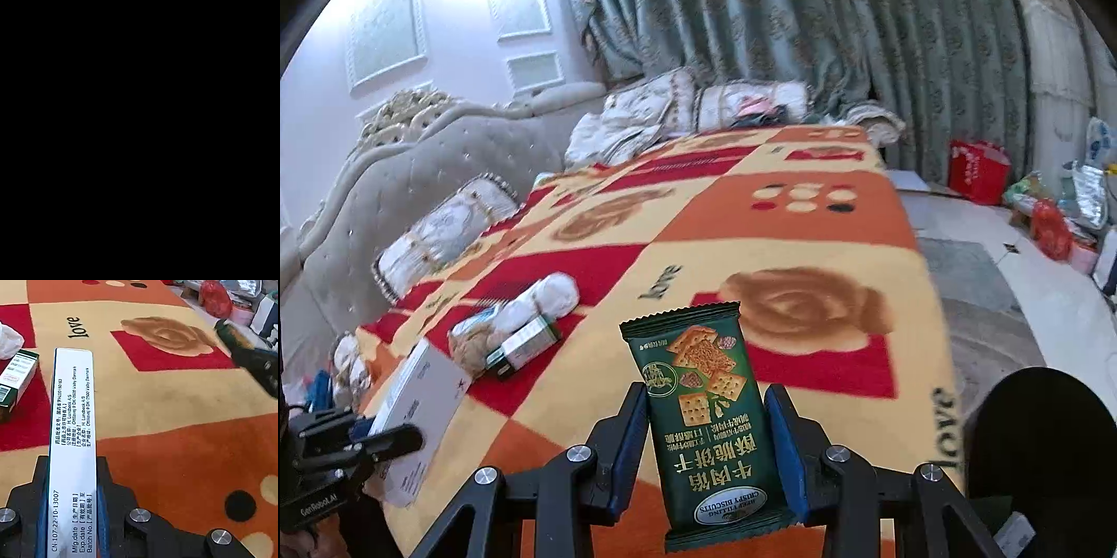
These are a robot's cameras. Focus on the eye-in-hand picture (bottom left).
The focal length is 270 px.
the surface at [274, 365] distance from viewpoint: 8 inches
distance the white medicine carton @ [73, 456] to the surface at [110, 329]: 11 inches
the white medicine carton @ [73, 456] distance from viewpoint: 4 inches
depth at the surface at [111, 371]: 11 inches
distance between the surface at [111, 371] and the surface at [54, 319]: 5 inches
camera proximity the surface at [0, 351] vs the surface at [249, 408]: the surface at [0, 351]
